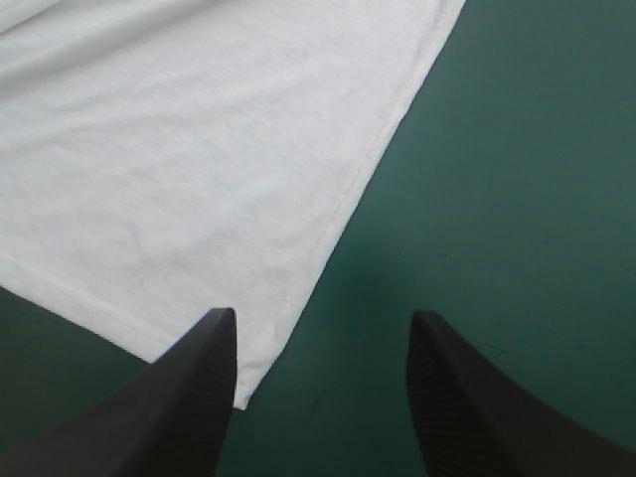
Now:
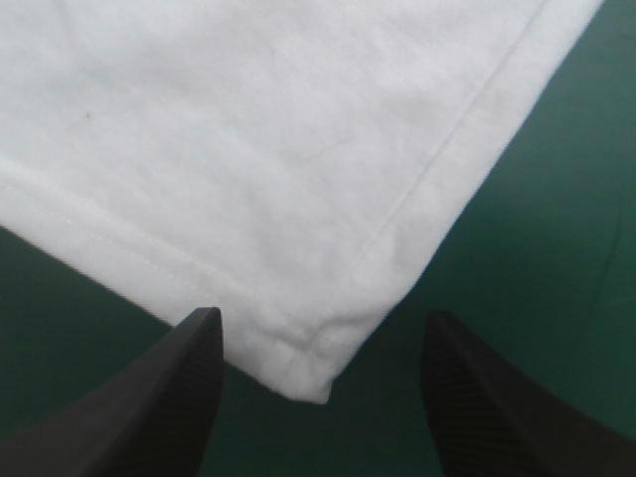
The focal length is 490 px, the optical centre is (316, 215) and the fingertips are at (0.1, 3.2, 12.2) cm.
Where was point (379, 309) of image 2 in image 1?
[269, 359]
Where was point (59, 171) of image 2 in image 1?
[125, 305]
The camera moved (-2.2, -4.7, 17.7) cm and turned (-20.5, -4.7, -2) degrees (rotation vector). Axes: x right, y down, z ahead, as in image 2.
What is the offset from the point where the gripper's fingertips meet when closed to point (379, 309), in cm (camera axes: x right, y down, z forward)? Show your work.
In image 1: (269, 359)
Lens distortion: small
With the camera's turn undone = (269, 359) rotated by (20.5, 4.7, 2) degrees = (309, 178)
Parallax in y = 178 − 309 = -131 px
Pixels from centre = 178 − 215 = -37 px
Depth = (focal length × move down − pixels from centre × move ahead) ÷ parallax = (490 × (-4.7) − (-37) × 17.7) ÷ (-131) = (-2303 − (-654.9)) ÷ (-131) = -1648.1 ÷ (-131) = 12.6 cm
Right of the camera = (x − centre x) × depth ÷ focal length = (379 − 316) × 12.6 ÷ 490 = 1.6 cm
Down from the camera = (y − centre y) × depth ÷ focal length = (309 − 215) × 12.6 ÷ 490 = 2.4 cm
Offset = (right, down, depth) − fingertips = (1.6, 2.4, 12.6) − (0.1, 3.2, 12.2) = (1.5, -0.8, 0.4) cm
Between the fingers? maybe
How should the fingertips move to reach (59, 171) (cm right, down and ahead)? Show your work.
In image 1: (125, 305)
Lens distortion: small
With the camera's turn undone = (125, 305) rotated by (20.5, 4.7, 2) degrees = (170, 122)
Parallax in x = 170 − 59 = 111 px
Pixels from centre = 170 − 316 = -146 px
Depth = (focal length × move right − pixels from centre × move ahead) ÷ parallax = (490 × (-2.2) − (-146) × 17.7) ÷ 111 = (-1078 − (-2584.2)) ÷ 111 = 1506.2 ÷ 111 = 13.6 cm
Right of the camera = (x − centre x) × depth ÷ focal length = (59 − 316) × 13.6 ÷ 490 = -7.1 cm
Down from the camera = (y − centre y) × depth ÷ focal length = (171 − 215) × 13.6 ÷ 490 = -1.2 cm
Offset = (right, down, depth) − fingertips = (-7.1, -1.2, 13.6) − (0.1, 3.2, 12.2) = (-7.2, -4.4, 1.4) cm
Between the fingers? no
